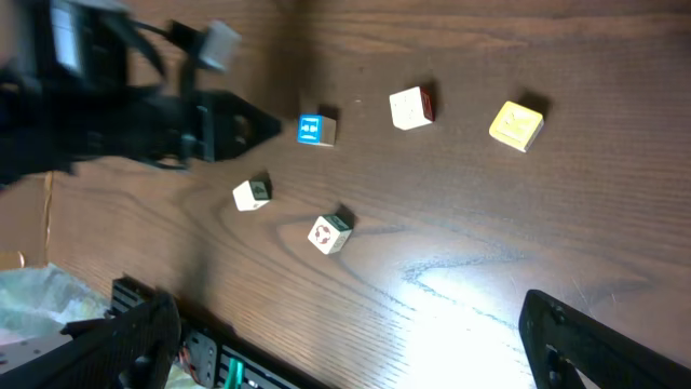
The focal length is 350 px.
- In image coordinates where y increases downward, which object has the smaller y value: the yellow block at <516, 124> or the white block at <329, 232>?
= the yellow block
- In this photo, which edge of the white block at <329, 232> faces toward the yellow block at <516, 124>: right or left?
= right
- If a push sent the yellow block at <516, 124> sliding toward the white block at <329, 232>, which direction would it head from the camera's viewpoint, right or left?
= left
